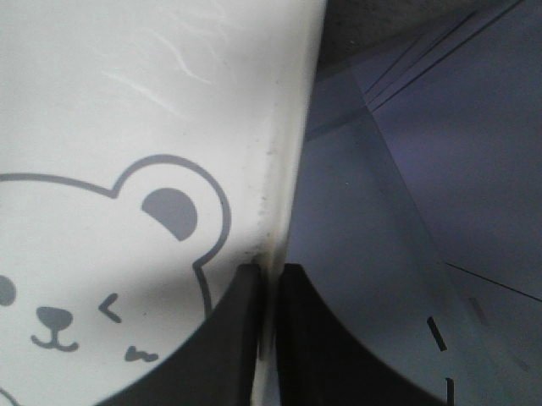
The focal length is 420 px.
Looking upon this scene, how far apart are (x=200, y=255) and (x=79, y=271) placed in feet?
0.130

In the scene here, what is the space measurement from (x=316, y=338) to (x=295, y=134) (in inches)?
2.57

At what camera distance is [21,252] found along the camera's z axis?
0.136 metres

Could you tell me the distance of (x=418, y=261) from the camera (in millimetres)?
1022

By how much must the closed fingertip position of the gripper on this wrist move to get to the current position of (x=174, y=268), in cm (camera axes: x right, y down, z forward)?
(-3.2, -0.4, 1.9)

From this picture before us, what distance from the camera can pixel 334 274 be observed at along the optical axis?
1.010 metres

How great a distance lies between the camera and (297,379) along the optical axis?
0.069m

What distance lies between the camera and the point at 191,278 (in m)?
0.140

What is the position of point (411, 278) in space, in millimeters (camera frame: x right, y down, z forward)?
(336, 214, 1022)

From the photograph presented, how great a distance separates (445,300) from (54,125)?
105.9cm

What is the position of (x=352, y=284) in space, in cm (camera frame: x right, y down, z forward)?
(19.3, 22.5, 100.2)

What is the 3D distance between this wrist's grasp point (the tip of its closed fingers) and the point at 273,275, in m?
0.006

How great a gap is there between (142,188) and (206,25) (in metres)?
0.053

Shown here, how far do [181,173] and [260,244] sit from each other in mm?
34

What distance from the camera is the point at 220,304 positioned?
0.306 ft

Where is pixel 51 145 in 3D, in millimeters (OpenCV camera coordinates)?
(-66, -14, 129)

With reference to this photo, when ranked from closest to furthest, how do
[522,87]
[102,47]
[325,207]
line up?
[102,47], [522,87], [325,207]

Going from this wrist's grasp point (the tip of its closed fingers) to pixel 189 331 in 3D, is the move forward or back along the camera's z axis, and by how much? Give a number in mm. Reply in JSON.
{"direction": "forward", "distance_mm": 23}

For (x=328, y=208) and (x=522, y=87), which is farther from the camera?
(x=328, y=208)

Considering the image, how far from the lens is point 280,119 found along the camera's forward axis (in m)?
0.128

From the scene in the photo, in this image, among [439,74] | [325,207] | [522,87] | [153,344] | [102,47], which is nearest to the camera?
[102,47]

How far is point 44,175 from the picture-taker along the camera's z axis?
0.430ft

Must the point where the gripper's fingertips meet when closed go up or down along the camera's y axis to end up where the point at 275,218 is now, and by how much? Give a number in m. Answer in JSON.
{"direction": "up", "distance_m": 0.021}

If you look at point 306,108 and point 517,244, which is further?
point 517,244

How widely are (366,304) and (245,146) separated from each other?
96.2cm

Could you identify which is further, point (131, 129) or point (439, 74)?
point (439, 74)

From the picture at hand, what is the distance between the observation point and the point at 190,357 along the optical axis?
72mm
